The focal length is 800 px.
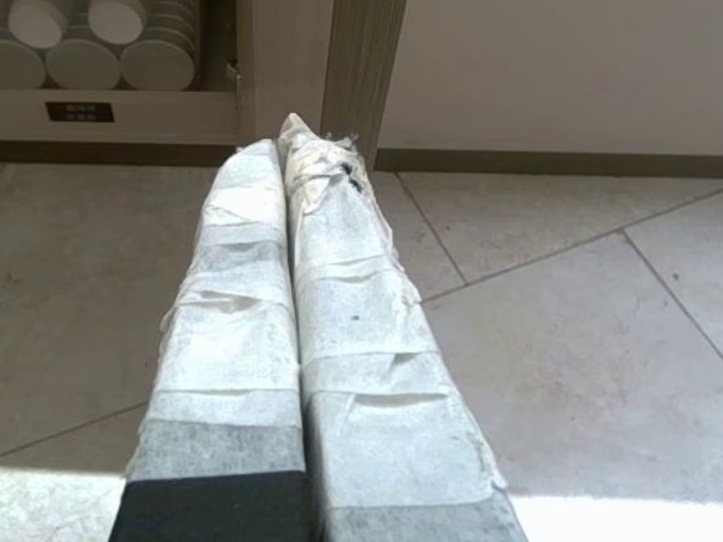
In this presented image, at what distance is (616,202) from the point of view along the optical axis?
943 millimetres

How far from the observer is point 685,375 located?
83.8cm

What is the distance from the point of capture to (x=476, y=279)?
0.87 m

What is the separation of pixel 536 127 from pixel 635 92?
98mm

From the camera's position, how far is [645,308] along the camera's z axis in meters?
0.87

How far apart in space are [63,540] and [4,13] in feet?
1.65

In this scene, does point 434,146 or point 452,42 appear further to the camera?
point 434,146

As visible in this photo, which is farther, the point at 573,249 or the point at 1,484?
the point at 573,249

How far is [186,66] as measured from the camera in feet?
2.65

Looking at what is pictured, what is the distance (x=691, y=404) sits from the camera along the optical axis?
823 mm

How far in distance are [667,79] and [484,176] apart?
217 millimetres

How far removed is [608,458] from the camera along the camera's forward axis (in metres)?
0.79

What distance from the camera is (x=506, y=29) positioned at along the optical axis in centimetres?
73.9

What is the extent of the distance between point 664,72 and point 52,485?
0.69 metres

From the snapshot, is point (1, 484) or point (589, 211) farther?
point (589, 211)

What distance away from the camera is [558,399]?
81.1cm

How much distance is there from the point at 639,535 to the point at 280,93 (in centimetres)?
50.8

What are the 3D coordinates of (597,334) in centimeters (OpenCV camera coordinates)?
(22.8, 6.1, 85.2)

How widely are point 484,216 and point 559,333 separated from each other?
0.15 metres

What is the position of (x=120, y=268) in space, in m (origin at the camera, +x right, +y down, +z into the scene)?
(-0.255, -0.001, 0.824)

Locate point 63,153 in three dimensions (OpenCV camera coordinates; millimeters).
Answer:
(-345, -135, 882)
